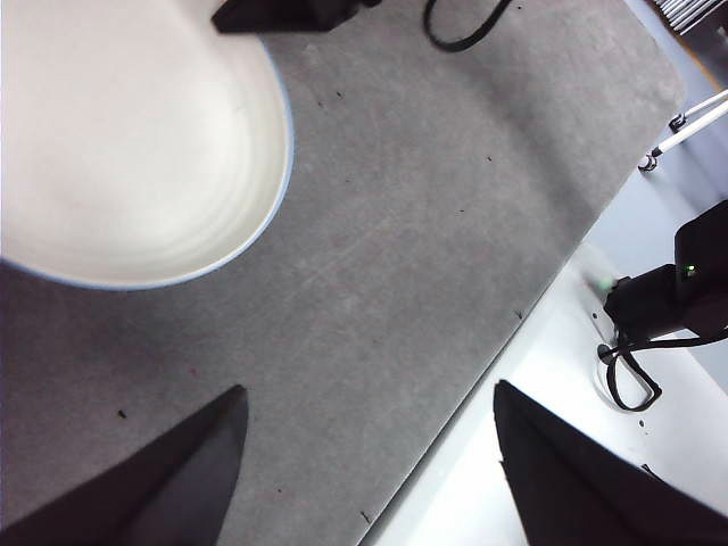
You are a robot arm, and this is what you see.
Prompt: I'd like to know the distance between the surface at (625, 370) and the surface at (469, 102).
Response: 30.5 cm

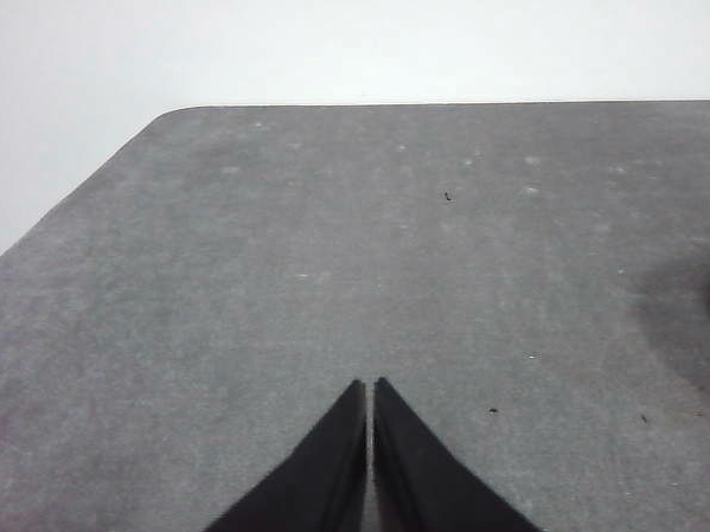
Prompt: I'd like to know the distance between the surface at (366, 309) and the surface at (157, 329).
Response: 12.7 cm

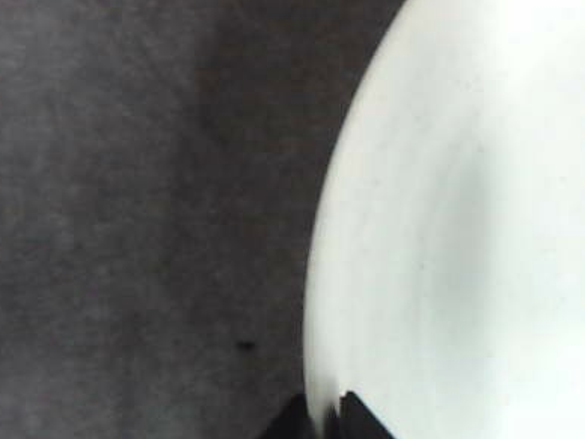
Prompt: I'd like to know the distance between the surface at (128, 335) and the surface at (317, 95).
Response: 6.3 cm

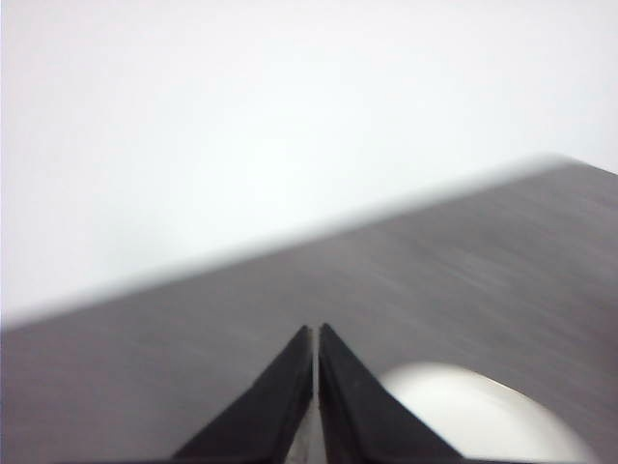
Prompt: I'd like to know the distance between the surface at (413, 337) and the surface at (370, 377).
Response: 54.3 cm

